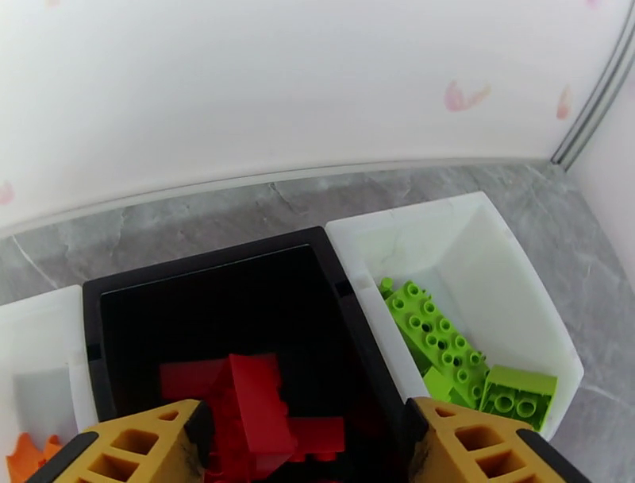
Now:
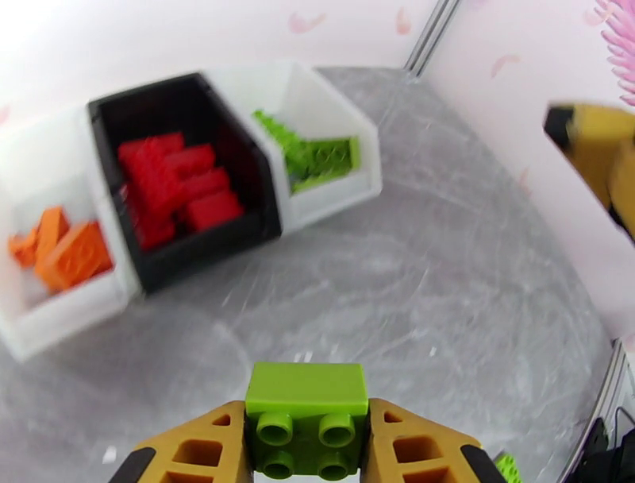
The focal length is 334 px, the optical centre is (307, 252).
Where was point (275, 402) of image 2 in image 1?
moved
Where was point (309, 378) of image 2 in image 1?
moved
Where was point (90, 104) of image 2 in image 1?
[91, 293]
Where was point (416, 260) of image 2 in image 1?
out of view
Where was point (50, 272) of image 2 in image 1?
out of view
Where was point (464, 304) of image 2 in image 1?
out of view
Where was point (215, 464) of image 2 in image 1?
on the gripper
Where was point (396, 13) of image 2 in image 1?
[560, 92]
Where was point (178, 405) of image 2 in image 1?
out of view
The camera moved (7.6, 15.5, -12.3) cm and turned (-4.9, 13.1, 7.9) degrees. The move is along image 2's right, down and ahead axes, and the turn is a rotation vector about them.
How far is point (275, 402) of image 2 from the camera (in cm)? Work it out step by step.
In image 1: it moved, so can't triangulate
Depth: about 7.7 cm
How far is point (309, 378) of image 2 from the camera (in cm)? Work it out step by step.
In image 1: it moved, so can't triangulate
Depth: about 8.8 cm
